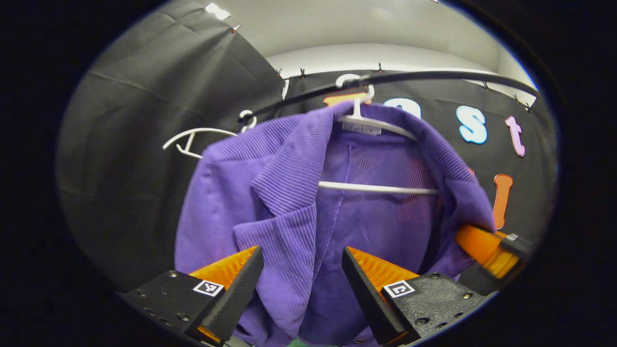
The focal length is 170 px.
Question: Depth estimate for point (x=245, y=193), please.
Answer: 19.1 centimetres

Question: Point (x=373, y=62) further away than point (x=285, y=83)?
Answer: Yes

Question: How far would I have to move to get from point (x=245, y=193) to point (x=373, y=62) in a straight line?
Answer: 204.1 centimetres

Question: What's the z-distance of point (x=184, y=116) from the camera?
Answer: 47.2 centimetres

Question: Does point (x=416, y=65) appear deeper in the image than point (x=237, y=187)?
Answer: Yes

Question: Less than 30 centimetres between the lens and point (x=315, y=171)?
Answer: Yes

